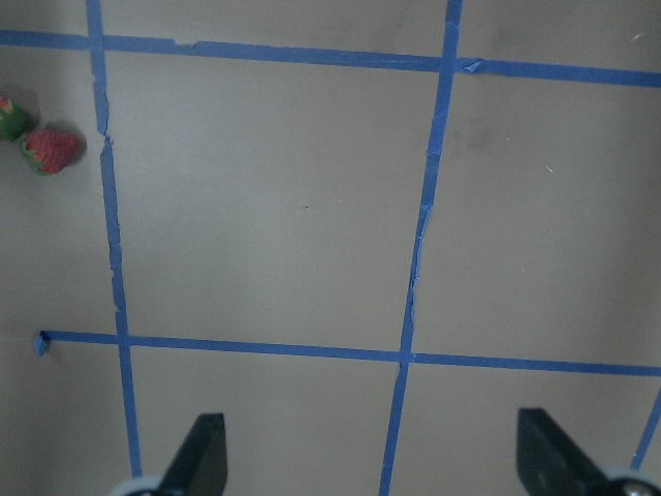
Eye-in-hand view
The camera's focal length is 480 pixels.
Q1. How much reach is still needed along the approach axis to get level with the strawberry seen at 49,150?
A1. 186 mm.

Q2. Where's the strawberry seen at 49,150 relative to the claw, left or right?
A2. Left, judging by the image.

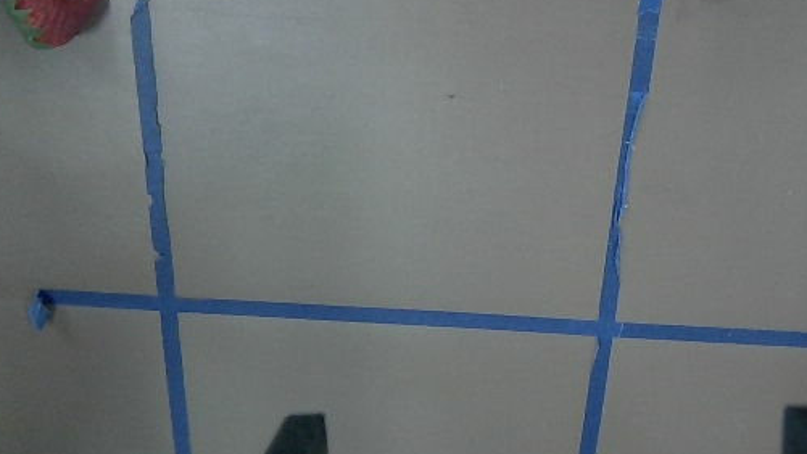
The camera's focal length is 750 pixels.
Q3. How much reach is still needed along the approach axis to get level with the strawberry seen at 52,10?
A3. 187 mm.

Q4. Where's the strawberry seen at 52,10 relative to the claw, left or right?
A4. Left, judging by the image.

